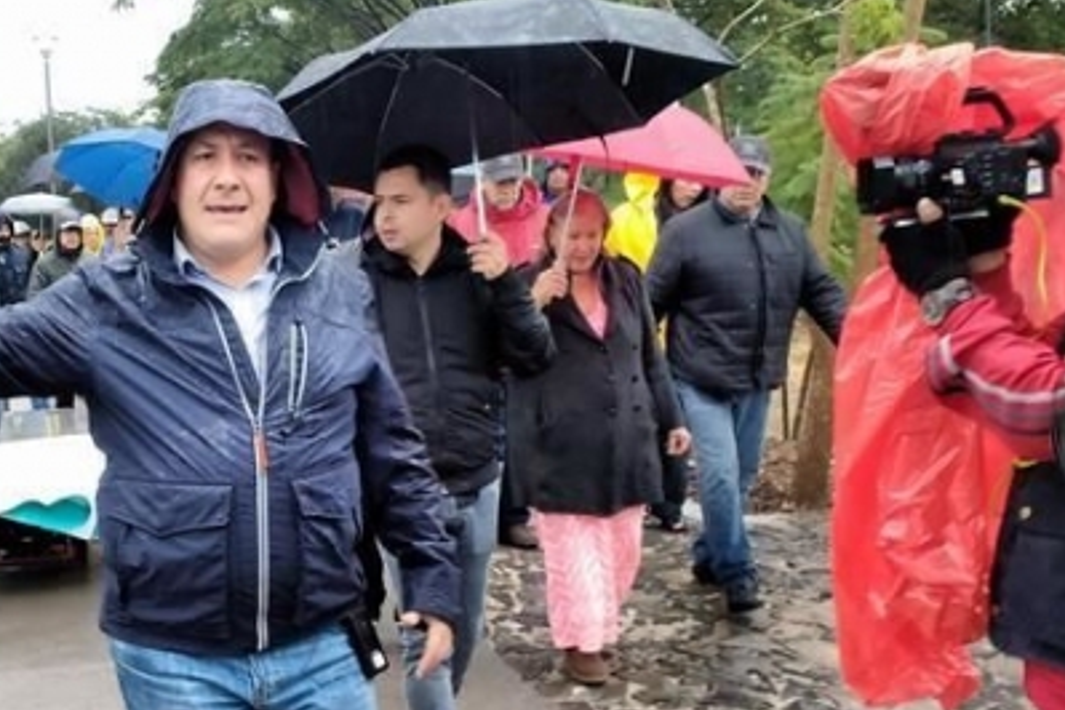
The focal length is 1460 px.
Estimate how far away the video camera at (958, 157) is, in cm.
228.1
